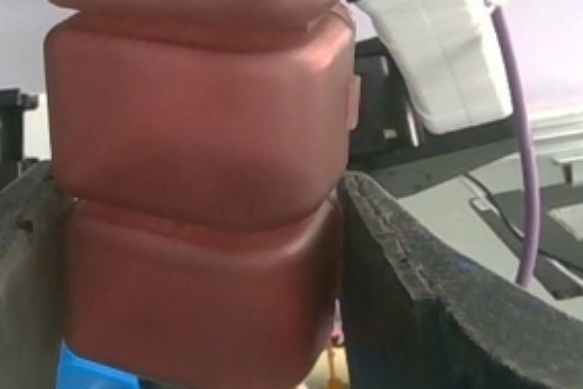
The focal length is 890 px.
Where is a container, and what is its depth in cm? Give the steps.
Pixel: (192, 85)
Opposite edges: (46, 83), (355, 92)
Size in pixels = √((355 − 46)² + (92 − 83)²) = 309 px
True size ≈ 4.0 cm
Depth = focal length × true size ÷ size in pixels = 890 × 4.0 ÷ 309 = 11.5 cm
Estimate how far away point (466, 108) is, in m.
0.472
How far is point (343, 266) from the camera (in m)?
0.130
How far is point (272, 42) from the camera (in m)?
0.106
